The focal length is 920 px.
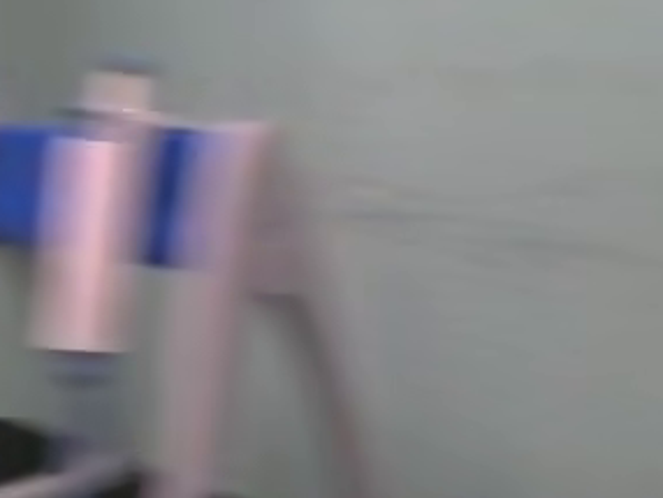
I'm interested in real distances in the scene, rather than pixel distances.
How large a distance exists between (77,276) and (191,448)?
4.08 inches

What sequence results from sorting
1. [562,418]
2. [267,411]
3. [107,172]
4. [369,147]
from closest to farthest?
[107,172] < [562,418] < [369,147] < [267,411]

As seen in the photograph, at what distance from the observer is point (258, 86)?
98.0 centimetres

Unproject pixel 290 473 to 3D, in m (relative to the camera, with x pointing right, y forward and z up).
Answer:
(-0.045, 1.040, -0.256)

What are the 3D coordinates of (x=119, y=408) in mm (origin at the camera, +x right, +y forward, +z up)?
(-278, 1271, -216)

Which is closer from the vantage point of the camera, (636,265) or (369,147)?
(636,265)

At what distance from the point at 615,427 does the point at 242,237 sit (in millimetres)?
430

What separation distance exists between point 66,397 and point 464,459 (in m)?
0.770

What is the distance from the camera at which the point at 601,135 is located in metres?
0.707

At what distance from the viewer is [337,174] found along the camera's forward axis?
919 millimetres

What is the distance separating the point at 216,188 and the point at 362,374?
1.740 ft

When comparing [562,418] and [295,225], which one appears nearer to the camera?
[295,225]

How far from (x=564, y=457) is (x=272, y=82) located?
1.553 feet

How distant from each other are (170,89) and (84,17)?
0.171 meters

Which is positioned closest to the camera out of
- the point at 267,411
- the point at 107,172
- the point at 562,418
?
the point at 107,172

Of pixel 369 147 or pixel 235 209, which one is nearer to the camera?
pixel 235 209

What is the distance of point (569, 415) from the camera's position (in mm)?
761

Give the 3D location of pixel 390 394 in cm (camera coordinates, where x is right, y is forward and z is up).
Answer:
(5.9, 91.1, -14.6)

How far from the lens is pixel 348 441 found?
49.6 centimetres

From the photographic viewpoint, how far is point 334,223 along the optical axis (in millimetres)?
932

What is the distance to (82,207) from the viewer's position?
0.469 metres

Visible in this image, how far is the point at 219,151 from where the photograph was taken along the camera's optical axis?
0.438m

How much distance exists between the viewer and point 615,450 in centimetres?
73.3
